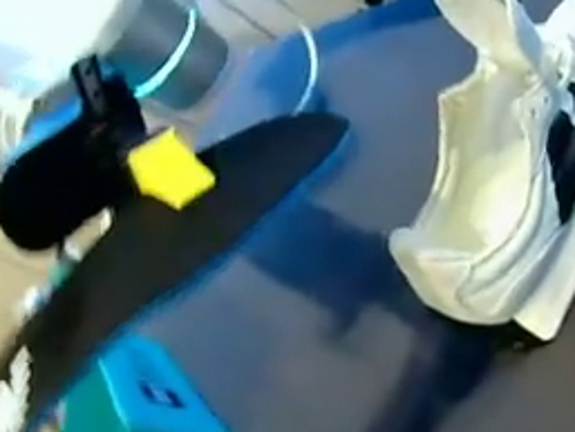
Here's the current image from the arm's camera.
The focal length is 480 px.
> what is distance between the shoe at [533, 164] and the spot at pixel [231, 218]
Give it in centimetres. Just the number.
16.3
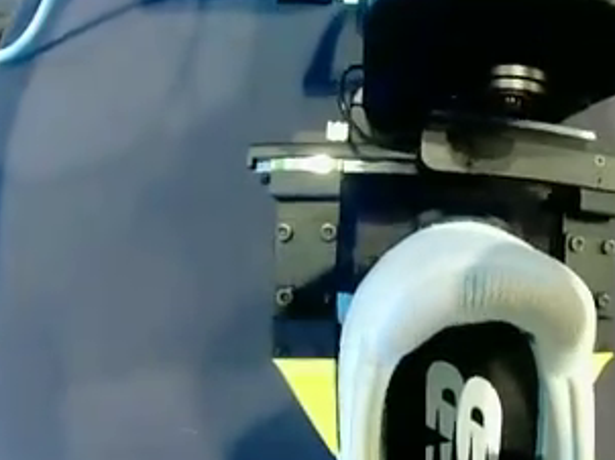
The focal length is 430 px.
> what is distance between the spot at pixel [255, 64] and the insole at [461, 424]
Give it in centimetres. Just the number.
20.2
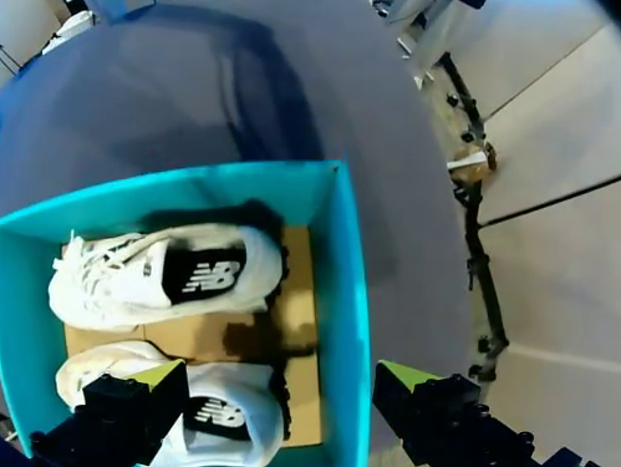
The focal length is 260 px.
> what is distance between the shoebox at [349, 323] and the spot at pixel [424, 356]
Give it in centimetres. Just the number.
21.0
